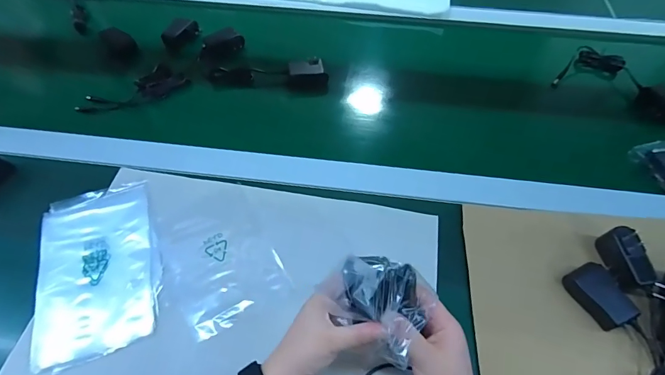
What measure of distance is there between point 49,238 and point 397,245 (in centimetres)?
46.4

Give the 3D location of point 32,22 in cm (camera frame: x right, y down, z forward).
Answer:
(-102.6, -56.2, 131.0)

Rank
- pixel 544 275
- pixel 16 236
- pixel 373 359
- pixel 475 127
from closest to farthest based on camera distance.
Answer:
pixel 373 359 < pixel 544 275 < pixel 16 236 < pixel 475 127

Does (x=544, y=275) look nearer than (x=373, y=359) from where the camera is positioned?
No

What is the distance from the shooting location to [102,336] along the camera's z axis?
17.56 inches

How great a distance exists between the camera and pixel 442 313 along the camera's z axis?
36.3cm

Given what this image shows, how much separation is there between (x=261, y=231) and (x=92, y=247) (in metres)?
0.221

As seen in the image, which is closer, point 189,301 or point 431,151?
point 189,301

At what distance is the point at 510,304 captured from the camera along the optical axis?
471 mm

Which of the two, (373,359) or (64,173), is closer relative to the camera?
(373,359)

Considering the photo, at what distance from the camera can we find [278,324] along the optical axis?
0.459 metres

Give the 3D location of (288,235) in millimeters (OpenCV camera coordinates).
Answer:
(-61, 65, 526)

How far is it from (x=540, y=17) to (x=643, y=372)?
2.100ft

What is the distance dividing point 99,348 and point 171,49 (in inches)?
22.15

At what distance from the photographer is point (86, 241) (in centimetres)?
50.9

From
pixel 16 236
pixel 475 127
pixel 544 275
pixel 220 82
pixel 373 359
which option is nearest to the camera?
pixel 373 359

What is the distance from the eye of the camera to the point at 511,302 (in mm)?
471

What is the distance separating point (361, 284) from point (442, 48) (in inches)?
25.14

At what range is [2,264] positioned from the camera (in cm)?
54.0

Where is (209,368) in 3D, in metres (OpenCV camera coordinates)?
(-0.137, 0.202, 0.427)

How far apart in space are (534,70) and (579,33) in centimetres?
9.6

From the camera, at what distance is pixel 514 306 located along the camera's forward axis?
18.46 inches

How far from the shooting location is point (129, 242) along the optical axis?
1.672 feet
